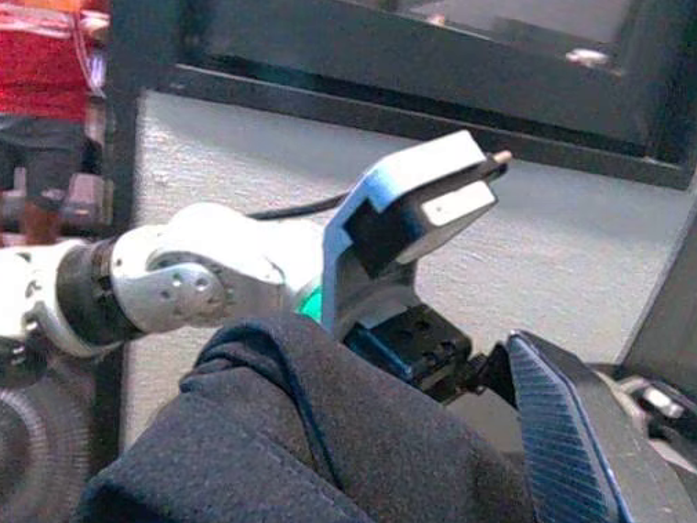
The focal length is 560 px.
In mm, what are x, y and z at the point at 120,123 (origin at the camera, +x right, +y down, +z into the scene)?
(-213, -129, 528)

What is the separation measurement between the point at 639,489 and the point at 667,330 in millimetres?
451

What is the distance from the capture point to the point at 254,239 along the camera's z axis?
0.260m

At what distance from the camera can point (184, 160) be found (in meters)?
0.549

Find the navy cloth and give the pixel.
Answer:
(273, 493)

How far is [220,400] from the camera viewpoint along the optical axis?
0.089 metres

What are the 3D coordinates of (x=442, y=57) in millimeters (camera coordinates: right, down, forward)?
(95, -207, 571)

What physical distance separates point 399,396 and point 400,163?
0.087 meters

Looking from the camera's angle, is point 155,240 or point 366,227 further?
point 155,240

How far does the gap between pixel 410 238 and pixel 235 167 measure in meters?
0.423

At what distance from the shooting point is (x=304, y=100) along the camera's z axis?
21.49 inches

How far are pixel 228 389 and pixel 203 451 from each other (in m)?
0.016

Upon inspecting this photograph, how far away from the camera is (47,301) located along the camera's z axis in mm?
277

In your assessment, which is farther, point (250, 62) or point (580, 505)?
point (250, 62)

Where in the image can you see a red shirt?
[25, 50]

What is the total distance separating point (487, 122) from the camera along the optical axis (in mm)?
612

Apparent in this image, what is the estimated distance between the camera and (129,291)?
0.267m

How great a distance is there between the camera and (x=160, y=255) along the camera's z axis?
0.260 m
